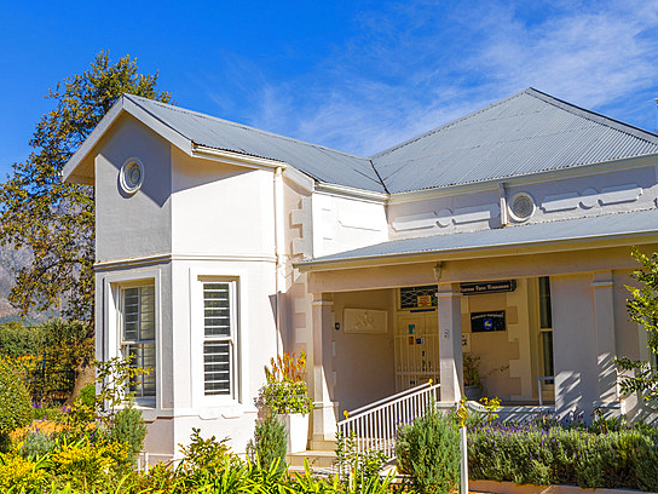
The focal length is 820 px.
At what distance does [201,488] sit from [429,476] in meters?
2.70

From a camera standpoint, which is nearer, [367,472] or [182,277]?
[367,472]

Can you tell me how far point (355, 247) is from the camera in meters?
17.6

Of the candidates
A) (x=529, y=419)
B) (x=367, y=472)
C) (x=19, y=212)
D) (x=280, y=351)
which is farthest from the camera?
(x=19, y=212)

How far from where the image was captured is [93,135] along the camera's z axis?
17337 mm

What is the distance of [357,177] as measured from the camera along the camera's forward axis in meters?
18.9

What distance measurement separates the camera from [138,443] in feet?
47.2

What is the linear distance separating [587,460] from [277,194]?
8.10 m

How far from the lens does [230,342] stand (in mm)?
15866

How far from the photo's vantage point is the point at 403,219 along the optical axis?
18432 mm

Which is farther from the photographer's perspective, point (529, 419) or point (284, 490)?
point (529, 419)

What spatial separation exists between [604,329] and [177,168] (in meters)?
8.47

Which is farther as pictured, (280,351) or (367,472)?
(280,351)

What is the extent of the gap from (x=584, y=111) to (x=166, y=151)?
9.22m

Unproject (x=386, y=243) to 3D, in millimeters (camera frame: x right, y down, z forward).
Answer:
(1258, -62, 17713)

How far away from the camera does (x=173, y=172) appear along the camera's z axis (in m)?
16.0

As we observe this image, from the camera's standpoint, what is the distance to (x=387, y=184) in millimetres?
19297

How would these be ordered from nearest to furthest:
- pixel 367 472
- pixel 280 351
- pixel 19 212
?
pixel 367 472 < pixel 280 351 < pixel 19 212

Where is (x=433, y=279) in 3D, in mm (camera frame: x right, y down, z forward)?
(1949, 597, 15050)

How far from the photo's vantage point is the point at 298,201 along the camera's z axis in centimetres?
1678

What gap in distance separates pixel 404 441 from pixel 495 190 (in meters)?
8.58

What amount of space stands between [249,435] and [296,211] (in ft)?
14.9

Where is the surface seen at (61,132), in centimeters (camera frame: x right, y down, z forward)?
(-909, -388, 2912)
